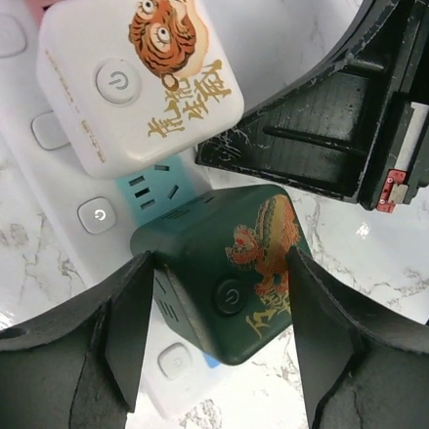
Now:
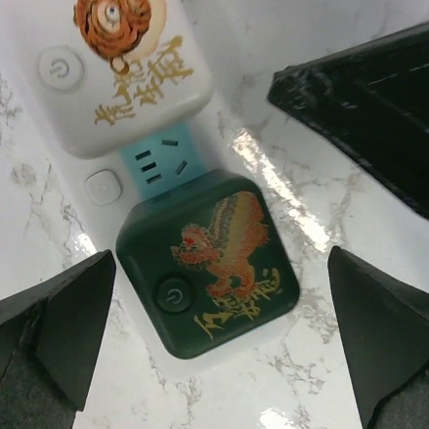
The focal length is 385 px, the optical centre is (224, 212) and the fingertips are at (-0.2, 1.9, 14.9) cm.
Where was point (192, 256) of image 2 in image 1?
[242, 256]
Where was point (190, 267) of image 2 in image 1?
[241, 267]
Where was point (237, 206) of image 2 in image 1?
[275, 208]
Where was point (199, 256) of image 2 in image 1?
[248, 256]
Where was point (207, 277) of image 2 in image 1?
[255, 276]
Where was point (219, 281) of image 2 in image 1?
[265, 280]
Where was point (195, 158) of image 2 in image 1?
[186, 182]
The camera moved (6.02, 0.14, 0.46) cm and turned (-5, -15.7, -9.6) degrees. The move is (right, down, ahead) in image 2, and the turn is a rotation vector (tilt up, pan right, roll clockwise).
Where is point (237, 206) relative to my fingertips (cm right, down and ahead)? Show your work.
Match in image 1: (275, 208)
Lens distortion: small
Without the rotation = (275, 208) rotated by (5, 15.7, 9.6) degrees = (392, 191)
Parallax in x = 392 - 237 = 155 px
Pixels from centre = 392 - 224 = 168 px
Depth = (focal length × move right - pixels from centre × move ahead) / parallax = (385 × 6.02 - 168 × 0.46) / 155 = (2317.7 - 77.28) / 155 = 2240.42 / 155 = 14.5 cm
Right of the camera = (x - centre x) × depth / focal length = (237 - 224) × 14.5 / 385 = 0.5 cm
Down from the camera = (y - centre y) × depth / focal length = (206 - 212) × 14.5 / 385 = -0.2 cm
From the fingertips = (right, down, depth) - fingertips = (0.5, -0.2, 14.5) - (-0.2, 1.9, 14.9) = (0.7, -2.1, -0.4) cm
Between the fingers? maybe
